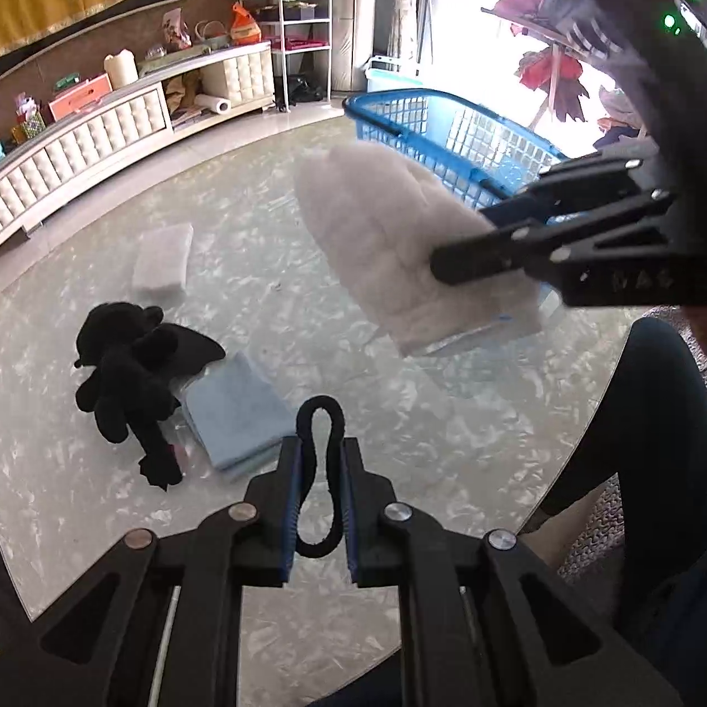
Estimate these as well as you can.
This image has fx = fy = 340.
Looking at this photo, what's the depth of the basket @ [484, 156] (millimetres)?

312 millimetres

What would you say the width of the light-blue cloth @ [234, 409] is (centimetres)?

6.7 centimetres

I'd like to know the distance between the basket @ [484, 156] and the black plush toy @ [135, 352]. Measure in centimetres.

41.3 centimetres

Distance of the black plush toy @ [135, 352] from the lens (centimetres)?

23.2 centimetres

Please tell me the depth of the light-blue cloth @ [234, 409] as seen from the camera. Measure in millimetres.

241 millimetres

